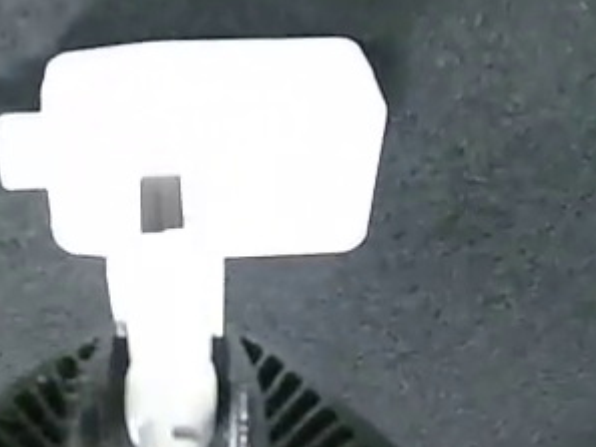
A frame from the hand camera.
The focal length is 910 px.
Depth comparison of the point at [326, 143] and the point at [55, 249]: the farther is the point at [55, 249].
Looking through the camera, the white outlet socket @ [209, 153] is about 131mm away.
Measured in 3D, the distance from the point at [300, 277] to the white outlet socket @ [209, 153] is 49mm.
The z-distance from the camera to the point at [203, 403] is 125mm.
